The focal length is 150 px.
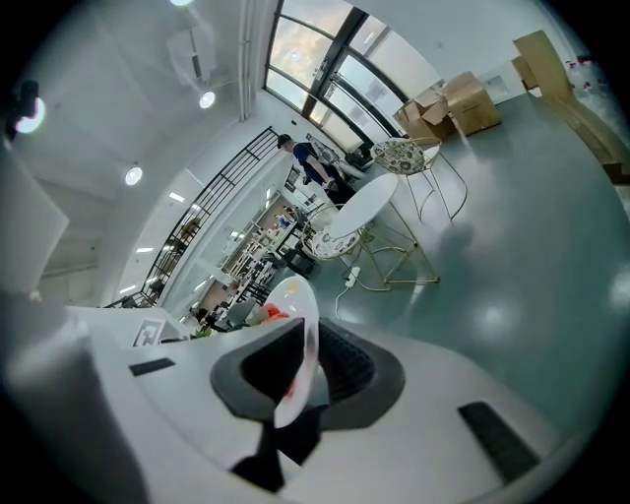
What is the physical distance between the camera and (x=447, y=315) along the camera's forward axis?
600mm

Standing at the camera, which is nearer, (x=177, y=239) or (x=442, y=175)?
(x=442, y=175)

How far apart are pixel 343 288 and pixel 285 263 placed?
1.252 meters

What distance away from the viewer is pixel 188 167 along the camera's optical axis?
3.799 meters

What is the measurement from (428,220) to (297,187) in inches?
196.13

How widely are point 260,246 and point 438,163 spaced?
16.131ft

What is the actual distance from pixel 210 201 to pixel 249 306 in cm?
430.8

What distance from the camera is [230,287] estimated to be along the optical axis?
2547 millimetres

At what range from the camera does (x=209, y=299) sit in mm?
4576

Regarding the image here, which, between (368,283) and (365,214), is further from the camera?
(368,283)

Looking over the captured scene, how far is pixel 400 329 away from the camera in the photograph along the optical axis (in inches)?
30.72

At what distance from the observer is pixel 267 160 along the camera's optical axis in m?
4.605

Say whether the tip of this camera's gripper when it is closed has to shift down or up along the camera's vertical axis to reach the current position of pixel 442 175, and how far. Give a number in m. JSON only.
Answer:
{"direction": "up", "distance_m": 0.875}

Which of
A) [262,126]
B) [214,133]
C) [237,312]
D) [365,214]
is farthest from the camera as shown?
[262,126]

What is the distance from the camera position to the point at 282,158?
15.804ft

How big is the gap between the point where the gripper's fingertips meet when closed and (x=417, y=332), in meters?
0.922

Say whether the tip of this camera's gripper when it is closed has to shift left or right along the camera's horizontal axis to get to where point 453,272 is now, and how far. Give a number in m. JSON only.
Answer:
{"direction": "right", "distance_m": 0.852}

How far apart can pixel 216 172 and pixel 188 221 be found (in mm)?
1945

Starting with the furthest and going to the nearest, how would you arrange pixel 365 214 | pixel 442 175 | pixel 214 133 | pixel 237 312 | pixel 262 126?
pixel 262 126 > pixel 214 133 > pixel 237 312 > pixel 442 175 > pixel 365 214

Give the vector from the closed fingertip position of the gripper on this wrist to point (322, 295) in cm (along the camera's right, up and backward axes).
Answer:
(9.7, -50.3, -163.6)

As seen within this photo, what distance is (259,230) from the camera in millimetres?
4919

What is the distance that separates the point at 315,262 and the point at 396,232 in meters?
1.541

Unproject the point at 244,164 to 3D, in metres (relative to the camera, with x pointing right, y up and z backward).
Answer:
(-2.462, 2.977, -4.518)

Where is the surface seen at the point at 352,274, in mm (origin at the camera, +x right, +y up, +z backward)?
(370, -238, -1412)

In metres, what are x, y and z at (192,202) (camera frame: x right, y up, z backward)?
(-4.161, 1.615, -4.090)

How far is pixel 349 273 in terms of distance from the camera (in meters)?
1.591
